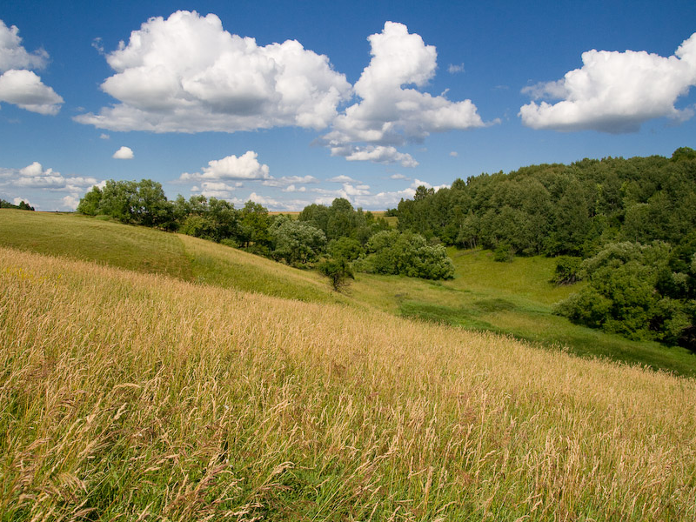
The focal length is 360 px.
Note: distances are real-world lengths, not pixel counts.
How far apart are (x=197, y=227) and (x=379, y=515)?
218ft

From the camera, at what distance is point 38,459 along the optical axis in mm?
1808

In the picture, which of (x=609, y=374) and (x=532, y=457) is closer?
(x=532, y=457)

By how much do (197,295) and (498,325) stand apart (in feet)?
110

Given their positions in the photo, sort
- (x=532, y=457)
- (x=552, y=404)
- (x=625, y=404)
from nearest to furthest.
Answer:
(x=532, y=457) < (x=552, y=404) < (x=625, y=404)

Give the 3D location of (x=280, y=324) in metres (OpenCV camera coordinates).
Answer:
(-1.29, 1.23, 6.87)

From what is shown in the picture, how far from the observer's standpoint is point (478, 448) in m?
3.12

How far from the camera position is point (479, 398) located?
173 inches

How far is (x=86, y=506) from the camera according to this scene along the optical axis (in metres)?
2.00

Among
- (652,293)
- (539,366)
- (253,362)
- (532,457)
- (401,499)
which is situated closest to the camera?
(401,499)

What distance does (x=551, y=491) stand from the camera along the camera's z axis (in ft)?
8.89

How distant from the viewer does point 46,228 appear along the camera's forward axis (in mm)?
32306

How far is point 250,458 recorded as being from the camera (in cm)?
263

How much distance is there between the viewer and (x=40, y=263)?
1108 cm

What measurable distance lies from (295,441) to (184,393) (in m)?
1.39

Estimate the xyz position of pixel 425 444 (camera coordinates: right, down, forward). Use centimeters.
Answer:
(66, 155, 304)

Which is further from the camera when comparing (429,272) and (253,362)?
(429,272)

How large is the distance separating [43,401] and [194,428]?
1.13m

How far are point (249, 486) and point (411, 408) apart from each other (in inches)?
75.0

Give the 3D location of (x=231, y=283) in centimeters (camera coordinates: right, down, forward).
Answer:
(-892, 172, 2757)

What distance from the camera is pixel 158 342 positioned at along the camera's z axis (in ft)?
14.7

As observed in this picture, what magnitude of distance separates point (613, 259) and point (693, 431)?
46129 mm

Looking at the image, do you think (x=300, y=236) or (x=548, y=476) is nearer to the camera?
(x=548, y=476)
